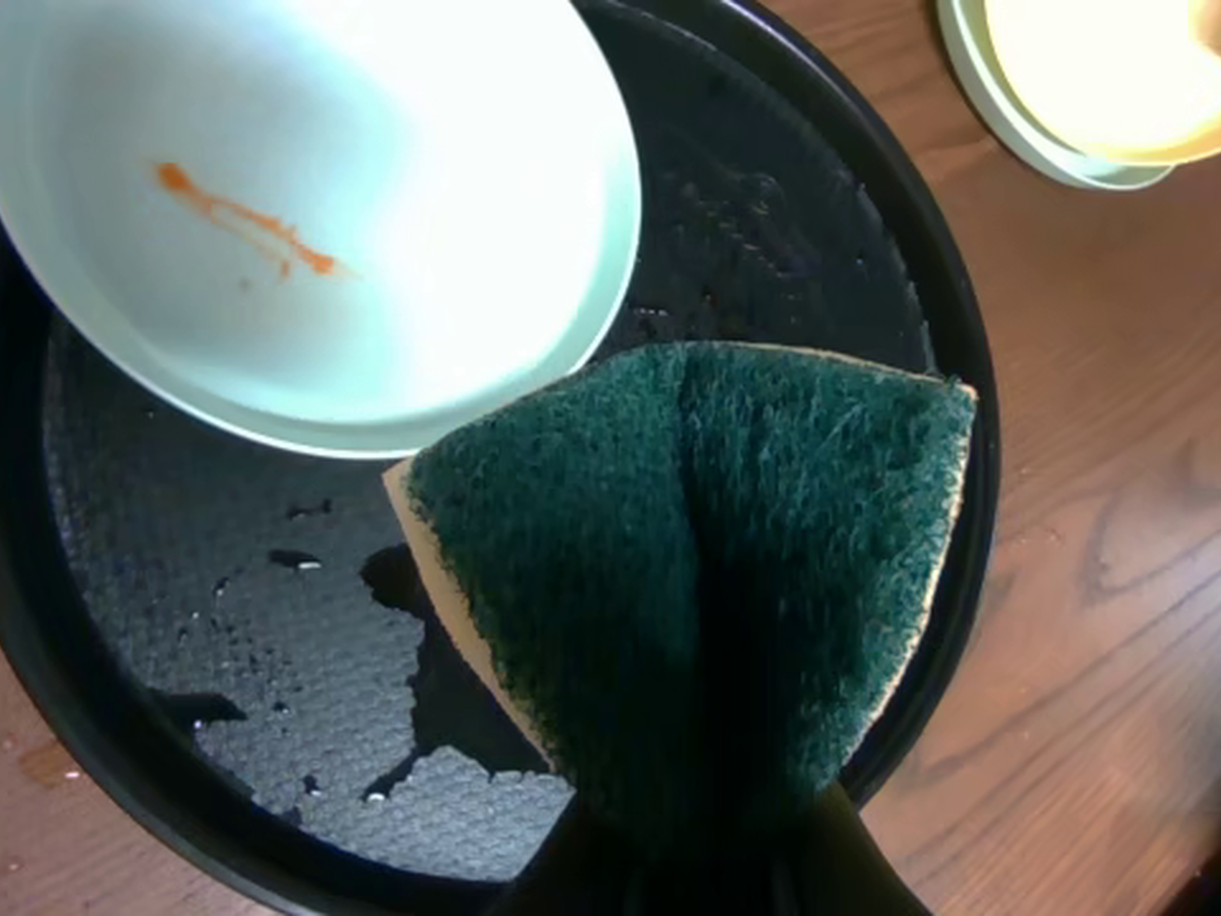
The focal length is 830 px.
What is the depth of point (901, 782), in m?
0.348
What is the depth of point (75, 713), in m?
0.217
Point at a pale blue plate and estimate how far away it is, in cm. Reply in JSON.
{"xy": [306, 217], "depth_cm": 25.5}
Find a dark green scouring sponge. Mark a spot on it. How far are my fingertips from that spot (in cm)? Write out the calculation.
Where the fingertips would meet: pixel (697, 752), depth ~ 9.5 cm
Dark green scouring sponge: pixel (700, 548), depth ~ 8.2 cm
Forward = object depth - fingertip depth = 8.2 - 9.5 = -1.3 cm
Right of the fingertips ~ 0.0 cm
Down from the fingertips ~ -2.5 cm
Total distance = sqrt(forward**2 + right**2 + down**2) = sqrt((-1.3)**2 + 0.0**2 + (-2.5)**2) = 2.8 cm
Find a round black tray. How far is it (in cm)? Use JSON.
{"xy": [141, 637], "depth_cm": 23.7}
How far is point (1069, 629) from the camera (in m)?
0.401
